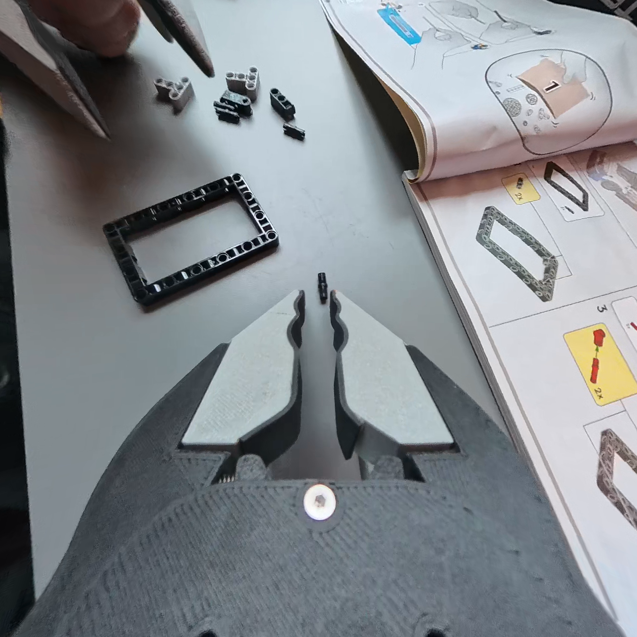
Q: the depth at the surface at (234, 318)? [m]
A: 0.154m.
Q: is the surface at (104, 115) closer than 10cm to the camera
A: No.
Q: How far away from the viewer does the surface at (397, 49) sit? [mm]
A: 204mm.
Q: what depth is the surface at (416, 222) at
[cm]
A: 18.2cm.
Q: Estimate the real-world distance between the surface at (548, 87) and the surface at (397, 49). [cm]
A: 11.0cm.
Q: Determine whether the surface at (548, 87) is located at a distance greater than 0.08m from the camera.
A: Yes.
